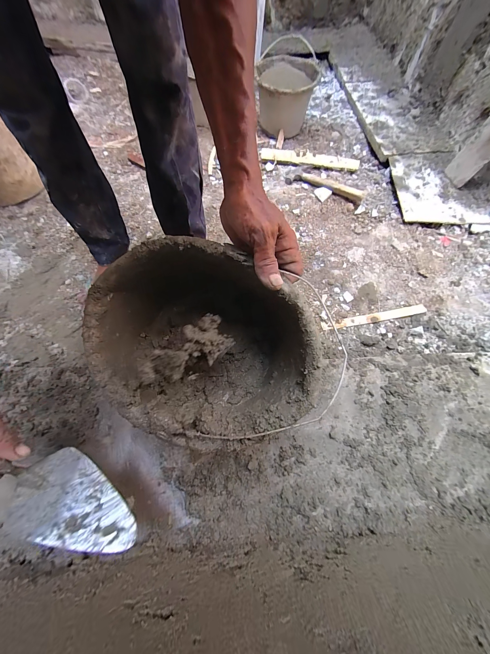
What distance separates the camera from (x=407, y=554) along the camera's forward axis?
1.036ft

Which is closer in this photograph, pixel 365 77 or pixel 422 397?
pixel 422 397

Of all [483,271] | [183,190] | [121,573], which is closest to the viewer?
[121,573]

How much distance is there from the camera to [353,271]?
77.5 cm

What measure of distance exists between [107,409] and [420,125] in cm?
164.4

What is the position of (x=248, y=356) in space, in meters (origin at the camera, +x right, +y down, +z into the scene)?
(0.007, 0.054, 0.444)

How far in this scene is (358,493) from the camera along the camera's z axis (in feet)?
1.397

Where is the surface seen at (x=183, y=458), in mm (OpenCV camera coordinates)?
(-112, 239, 448)

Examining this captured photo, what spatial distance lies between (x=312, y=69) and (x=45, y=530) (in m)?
1.678

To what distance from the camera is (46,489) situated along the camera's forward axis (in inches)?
11.62

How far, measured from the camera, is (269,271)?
0.947 ft

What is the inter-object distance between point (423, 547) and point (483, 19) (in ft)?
5.399

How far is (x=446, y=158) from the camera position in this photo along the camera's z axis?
100.3 cm

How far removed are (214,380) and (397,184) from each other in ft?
3.534

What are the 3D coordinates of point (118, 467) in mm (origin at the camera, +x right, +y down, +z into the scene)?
(-221, 243, 428)

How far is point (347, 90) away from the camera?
4.284ft

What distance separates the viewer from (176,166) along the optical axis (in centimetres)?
49.0

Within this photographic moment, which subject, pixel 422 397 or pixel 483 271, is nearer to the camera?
pixel 422 397

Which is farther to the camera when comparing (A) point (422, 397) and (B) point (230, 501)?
(A) point (422, 397)

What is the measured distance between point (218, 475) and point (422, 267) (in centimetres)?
84.8

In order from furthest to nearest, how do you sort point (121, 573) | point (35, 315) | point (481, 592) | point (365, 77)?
1. point (365, 77)
2. point (35, 315)
3. point (121, 573)
4. point (481, 592)

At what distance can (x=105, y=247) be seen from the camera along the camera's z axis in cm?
66.5

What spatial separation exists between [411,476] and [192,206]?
706 millimetres
